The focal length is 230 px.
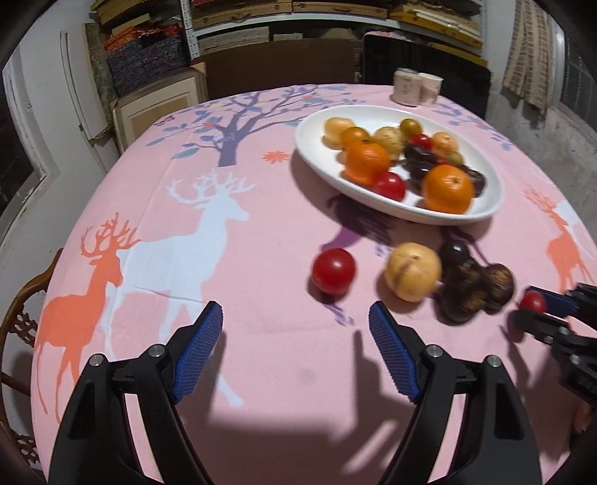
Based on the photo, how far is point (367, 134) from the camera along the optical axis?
22.0cm

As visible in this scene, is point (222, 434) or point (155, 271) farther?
point (155, 271)

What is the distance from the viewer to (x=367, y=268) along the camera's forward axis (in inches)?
6.55

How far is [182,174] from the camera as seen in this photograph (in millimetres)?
261

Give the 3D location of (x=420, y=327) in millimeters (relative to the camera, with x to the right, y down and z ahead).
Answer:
(86, 56, 133)

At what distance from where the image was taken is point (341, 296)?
15.4cm

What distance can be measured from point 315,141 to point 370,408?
0.269 metres

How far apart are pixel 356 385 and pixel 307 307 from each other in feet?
0.203

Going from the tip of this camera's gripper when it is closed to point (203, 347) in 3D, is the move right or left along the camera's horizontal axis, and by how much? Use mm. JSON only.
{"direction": "left", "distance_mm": 40}

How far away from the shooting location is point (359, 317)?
14.4 cm

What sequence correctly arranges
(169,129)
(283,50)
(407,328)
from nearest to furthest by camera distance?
(407,328) < (169,129) < (283,50)

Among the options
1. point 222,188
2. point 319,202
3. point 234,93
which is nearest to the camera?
point 319,202

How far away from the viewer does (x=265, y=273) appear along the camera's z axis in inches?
6.61

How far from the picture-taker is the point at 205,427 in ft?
0.321

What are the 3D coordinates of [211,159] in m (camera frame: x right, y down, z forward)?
(-0.114, -0.117, 0.280)

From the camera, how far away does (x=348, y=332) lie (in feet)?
0.452

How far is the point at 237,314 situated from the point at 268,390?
55 millimetres

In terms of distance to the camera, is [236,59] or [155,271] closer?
[155,271]

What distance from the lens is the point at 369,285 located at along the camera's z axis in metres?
0.158

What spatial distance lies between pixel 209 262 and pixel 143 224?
0.104 m

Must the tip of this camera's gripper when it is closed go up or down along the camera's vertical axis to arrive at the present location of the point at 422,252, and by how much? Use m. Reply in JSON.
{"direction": "up", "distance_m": 0.030}

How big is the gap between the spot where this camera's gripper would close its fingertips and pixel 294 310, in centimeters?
2.0

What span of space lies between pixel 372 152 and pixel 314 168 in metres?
0.056

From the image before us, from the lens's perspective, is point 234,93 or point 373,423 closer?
point 373,423

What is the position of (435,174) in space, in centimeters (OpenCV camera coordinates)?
(11.6, -5.9, 15.8)

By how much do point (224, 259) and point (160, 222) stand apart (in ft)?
0.306

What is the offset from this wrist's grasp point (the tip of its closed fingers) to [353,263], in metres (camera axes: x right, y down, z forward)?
(0.038, -0.023, 0.014)
